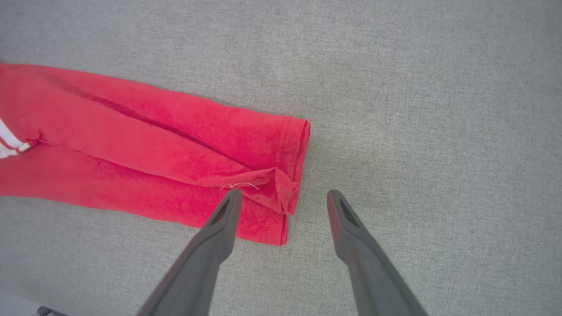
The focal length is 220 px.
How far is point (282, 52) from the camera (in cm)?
20.0
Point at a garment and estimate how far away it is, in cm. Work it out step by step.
Location: (121, 145)
Opposite edges: (134, 212), (156, 88)
Size in pixels = √((156 - 134)² + (212 - 88)²) = 126 px
Actual size ≈ 11.3 cm
Depth = focal length · actual size / size in pixels = 220 · 11.3 / 126 = 19.7 cm
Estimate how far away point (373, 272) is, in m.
0.064
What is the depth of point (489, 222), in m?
0.168
